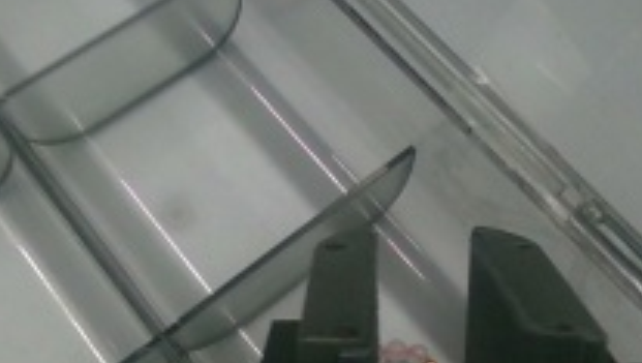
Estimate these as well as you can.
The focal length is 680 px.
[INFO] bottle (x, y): Not in view
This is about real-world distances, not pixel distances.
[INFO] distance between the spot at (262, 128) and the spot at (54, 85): 5 cm
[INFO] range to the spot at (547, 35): 17 cm
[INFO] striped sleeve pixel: Not in frame
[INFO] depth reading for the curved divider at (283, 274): 13 cm
